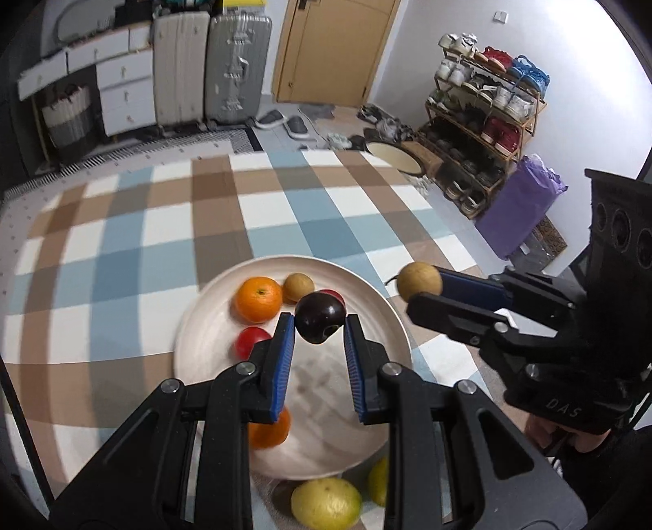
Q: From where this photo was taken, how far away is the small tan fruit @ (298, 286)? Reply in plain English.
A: Seen from the camera, the small tan fruit @ (298, 286) lies at a depth of 22.6 cm.
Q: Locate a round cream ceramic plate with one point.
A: (387, 325)
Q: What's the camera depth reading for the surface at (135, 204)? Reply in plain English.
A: The distance between the camera and the surface at (135, 204) comes out to 27.5 cm.
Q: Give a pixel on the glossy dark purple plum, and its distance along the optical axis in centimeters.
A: (320, 316), 11.7 cm
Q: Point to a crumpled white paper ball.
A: I can't see the crumpled white paper ball here.
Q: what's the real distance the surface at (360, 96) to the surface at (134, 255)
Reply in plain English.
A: The surface at (360, 96) and the surface at (134, 255) are 251.8 cm apart.
